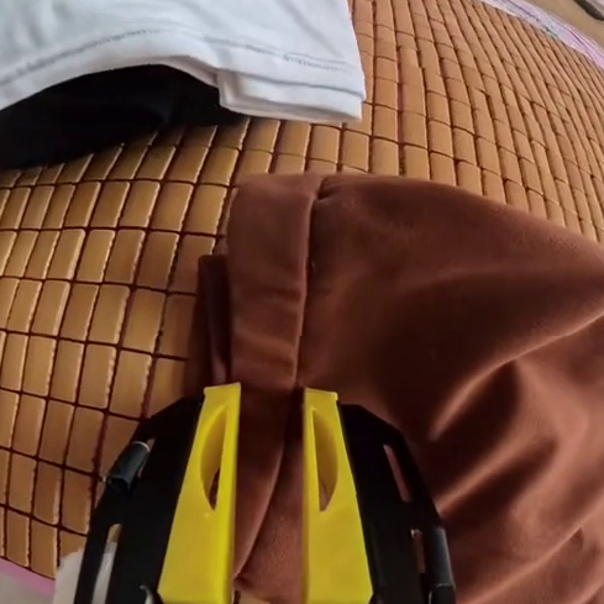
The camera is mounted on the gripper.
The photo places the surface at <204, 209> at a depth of 224 mm.
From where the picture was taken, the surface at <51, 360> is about 182 mm away.
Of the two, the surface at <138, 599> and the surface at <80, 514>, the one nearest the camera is the surface at <138, 599>.
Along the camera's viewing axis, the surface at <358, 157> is 255 mm out.
